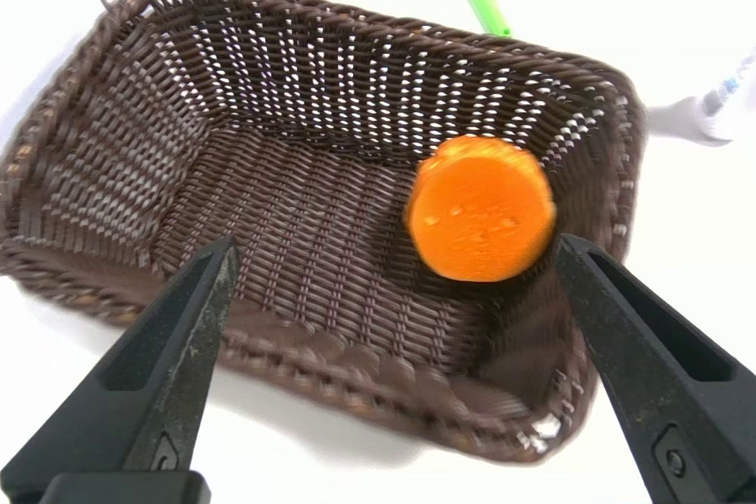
Side to side, the width of the bun seen at (480, 208) is about 7.8 centimeters.
Measured from the camera, the closer of the basket seen at (304, 108) and the bun seen at (480, 208) is the bun.
The actual distance between the basket seen at (304, 108) and the bun seen at (480, 208) is close to 14.4 centimeters.
